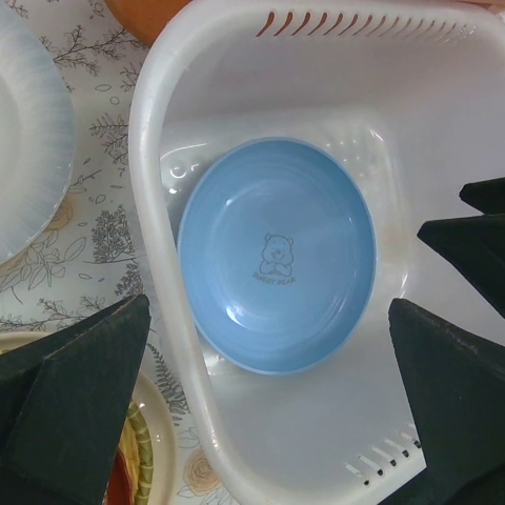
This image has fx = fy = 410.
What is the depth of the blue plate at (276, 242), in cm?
34.7
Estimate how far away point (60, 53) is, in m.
0.284
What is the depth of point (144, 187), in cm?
17.3
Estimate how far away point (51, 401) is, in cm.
8.4
